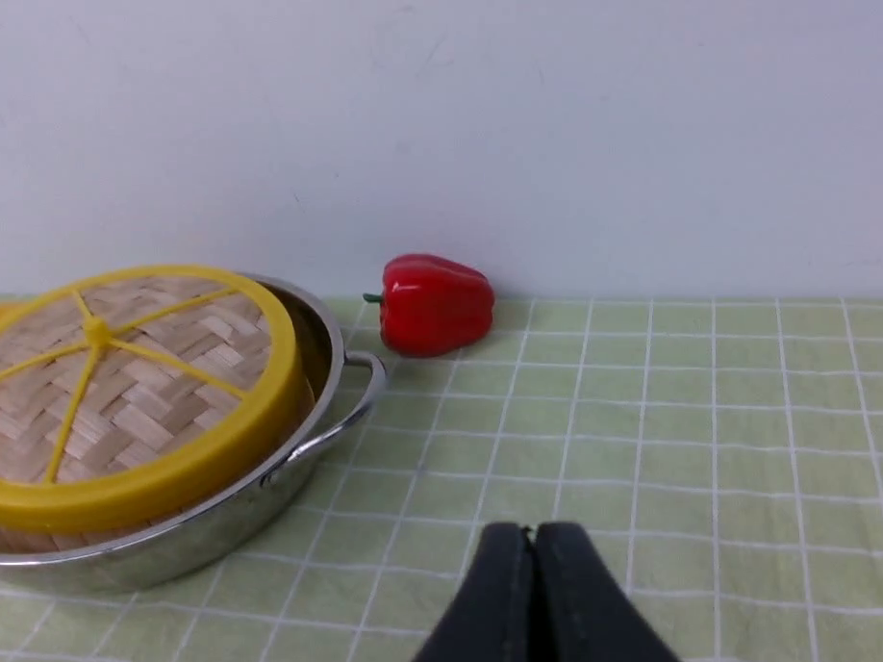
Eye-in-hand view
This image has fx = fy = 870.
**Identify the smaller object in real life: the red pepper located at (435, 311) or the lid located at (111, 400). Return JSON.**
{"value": "red pepper"}

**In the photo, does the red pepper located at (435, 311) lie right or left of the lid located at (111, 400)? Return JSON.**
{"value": "right"}

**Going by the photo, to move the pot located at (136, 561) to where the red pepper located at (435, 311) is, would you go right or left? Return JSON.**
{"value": "right"}

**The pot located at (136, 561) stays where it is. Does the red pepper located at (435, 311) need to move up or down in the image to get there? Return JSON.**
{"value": "down"}

